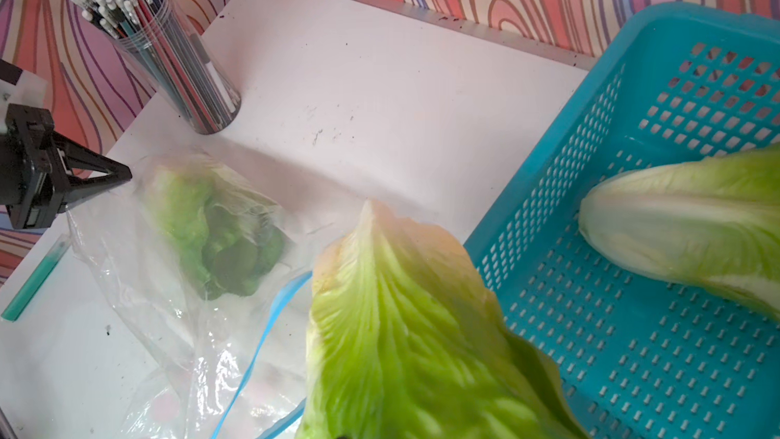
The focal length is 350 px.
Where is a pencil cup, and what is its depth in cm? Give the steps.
Position in the image: (165, 50)
Endpoints: (157, 85), (205, 50)
Size in pixels = sqrt((205 - 157)**2 + (85 - 50)**2) = 59 px
Physical size ~ 7.2 cm
Distance = focal length * physical size / size in pixels = 350 * 7.2 / 59 = 42.7 cm
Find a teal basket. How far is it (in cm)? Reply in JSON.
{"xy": [725, 411], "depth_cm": 27.0}
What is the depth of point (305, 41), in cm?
52.1
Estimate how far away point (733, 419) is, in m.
0.267
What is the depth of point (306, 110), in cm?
47.6
